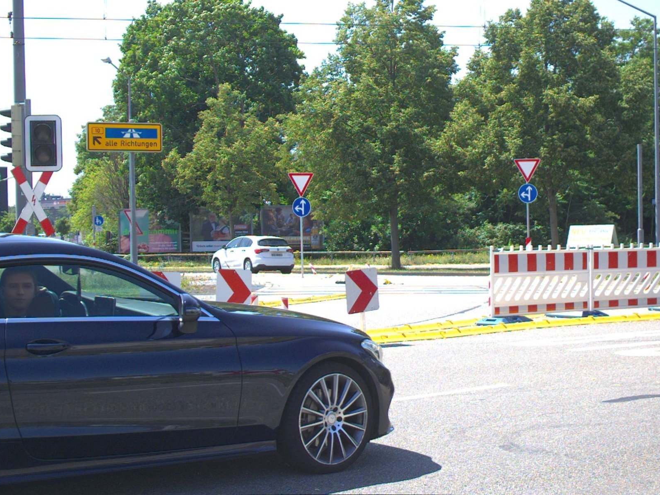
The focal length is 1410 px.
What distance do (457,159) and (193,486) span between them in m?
52.0

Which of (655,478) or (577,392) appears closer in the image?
(655,478)

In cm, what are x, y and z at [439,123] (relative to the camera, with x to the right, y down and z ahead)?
(499, -559, 6425)

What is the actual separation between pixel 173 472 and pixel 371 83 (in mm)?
59682

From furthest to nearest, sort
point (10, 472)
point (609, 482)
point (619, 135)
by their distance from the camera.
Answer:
point (619, 135) → point (609, 482) → point (10, 472)

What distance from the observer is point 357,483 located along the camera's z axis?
26.4ft

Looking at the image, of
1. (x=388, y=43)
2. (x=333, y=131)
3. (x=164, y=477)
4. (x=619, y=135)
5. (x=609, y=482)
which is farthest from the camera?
(x=388, y=43)

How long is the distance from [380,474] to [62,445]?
209 cm

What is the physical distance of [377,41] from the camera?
2587 inches

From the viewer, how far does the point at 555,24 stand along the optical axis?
181 ft

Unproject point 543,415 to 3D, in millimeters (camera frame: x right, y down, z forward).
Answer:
(1611, 1263, 10683)

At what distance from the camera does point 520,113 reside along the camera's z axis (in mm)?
57246

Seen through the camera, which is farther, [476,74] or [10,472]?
[476,74]

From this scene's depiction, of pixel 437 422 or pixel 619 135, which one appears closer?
pixel 437 422

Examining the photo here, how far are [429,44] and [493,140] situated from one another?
7.96 m

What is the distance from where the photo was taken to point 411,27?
61.5 meters

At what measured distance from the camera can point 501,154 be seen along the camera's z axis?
5507cm

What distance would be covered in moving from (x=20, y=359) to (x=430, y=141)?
175 feet

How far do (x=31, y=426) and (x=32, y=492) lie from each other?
335mm

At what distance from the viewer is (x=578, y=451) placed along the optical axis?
9029 millimetres

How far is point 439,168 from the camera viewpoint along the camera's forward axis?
2331 inches

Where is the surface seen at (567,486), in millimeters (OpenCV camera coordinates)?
(1342, 1337, 7970)

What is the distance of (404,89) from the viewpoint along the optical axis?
61.1 meters
